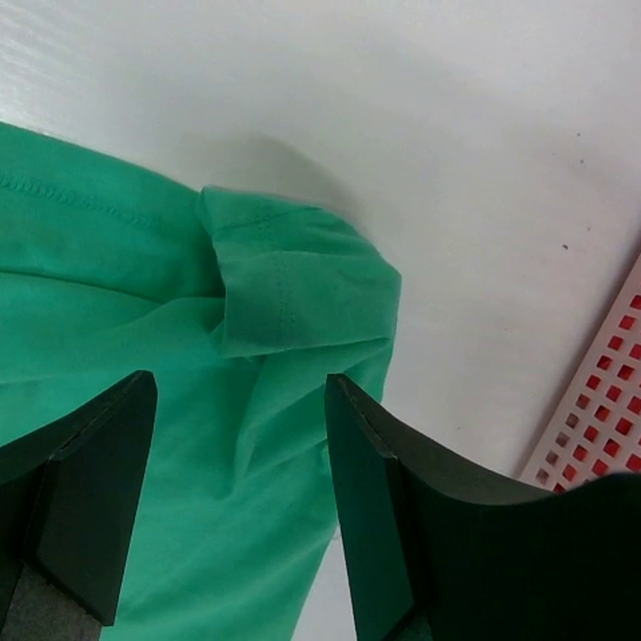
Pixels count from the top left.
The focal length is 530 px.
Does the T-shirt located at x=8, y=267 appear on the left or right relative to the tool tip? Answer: left
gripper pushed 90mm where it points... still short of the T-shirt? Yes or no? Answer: no
